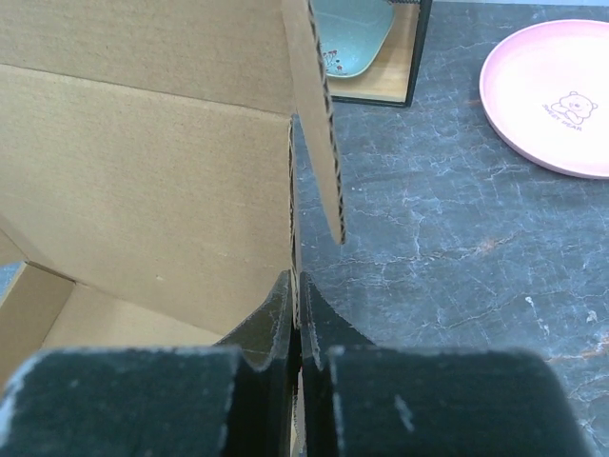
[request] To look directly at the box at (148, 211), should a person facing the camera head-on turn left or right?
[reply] right
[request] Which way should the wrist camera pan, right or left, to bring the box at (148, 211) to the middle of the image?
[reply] left
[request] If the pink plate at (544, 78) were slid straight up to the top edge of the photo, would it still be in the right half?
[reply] yes
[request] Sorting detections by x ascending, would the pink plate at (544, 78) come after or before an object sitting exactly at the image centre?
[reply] after
